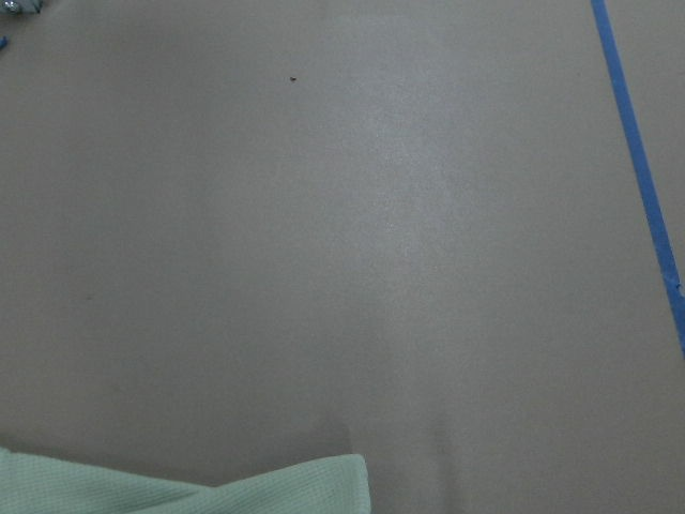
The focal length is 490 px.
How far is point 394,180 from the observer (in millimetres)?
296

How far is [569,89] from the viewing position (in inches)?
12.82

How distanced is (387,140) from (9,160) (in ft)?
0.73

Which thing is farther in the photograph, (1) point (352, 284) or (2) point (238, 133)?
(2) point (238, 133)

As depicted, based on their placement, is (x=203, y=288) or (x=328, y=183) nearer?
(x=203, y=288)

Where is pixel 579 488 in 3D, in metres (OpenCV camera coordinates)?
(0.118, 0.117, 0.248)

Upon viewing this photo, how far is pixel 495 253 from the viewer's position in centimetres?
28.5

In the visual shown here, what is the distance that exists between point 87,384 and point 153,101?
16.9 centimetres

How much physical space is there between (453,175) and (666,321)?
146mm

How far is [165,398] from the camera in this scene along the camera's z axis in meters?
0.25

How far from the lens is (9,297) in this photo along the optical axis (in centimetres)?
26.1

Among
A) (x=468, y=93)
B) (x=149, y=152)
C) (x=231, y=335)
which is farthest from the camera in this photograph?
(x=468, y=93)

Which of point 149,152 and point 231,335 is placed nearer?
point 231,335

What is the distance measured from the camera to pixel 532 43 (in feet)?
1.10

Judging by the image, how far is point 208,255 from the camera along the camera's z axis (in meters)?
0.27

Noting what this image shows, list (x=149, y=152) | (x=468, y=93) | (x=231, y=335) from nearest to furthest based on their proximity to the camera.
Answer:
1. (x=231, y=335)
2. (x=149, y=152)
3. (x=468, y=93)

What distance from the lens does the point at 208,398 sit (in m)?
0.25

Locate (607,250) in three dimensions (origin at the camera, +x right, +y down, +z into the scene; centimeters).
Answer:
(15.5, -0.3, 29.1)

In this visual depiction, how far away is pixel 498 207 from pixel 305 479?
18.4cm

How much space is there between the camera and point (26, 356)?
25.2 cm

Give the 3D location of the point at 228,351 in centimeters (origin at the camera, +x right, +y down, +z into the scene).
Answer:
(-6.0, 5.0, 25.8)

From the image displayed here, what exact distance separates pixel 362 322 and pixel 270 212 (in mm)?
82

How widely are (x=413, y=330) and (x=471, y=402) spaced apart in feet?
0.15
